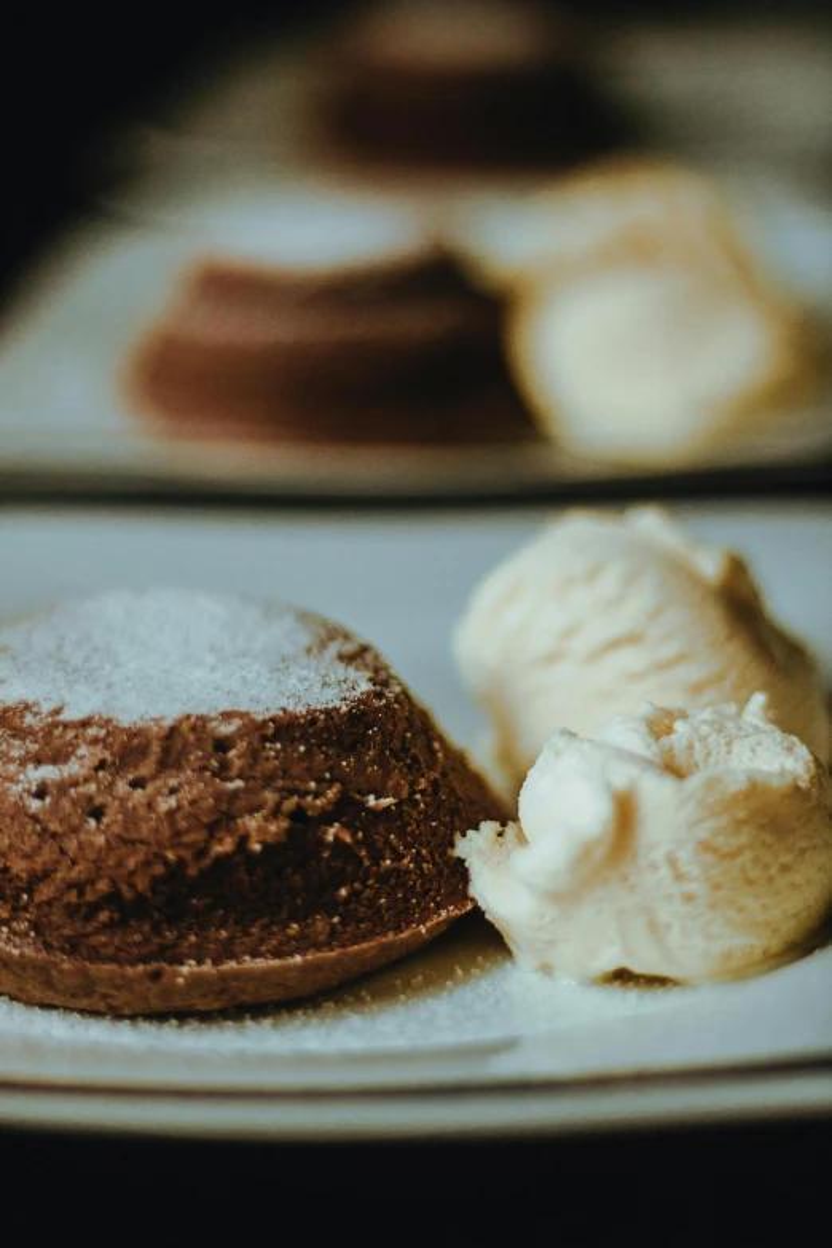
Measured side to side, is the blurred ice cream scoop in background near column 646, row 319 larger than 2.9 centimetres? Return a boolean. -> True
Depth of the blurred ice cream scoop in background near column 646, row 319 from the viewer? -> Roughly 44.3 centimetres.
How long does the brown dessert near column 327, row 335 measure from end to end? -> 6.9 centimetres or so.
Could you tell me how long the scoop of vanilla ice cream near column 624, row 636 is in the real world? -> Looks like 4.7 centimetres.
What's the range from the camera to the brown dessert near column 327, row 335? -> About 43.9 centimetres.
